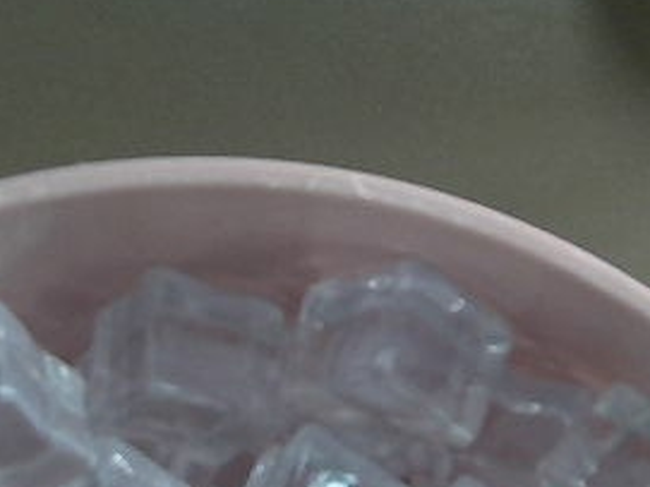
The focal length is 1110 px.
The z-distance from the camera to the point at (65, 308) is 7in.
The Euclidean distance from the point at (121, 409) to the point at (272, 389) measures 1in.
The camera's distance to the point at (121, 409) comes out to 7in.
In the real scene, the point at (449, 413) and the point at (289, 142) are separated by 3in, point to point.
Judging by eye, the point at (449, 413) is 7in from the camera.
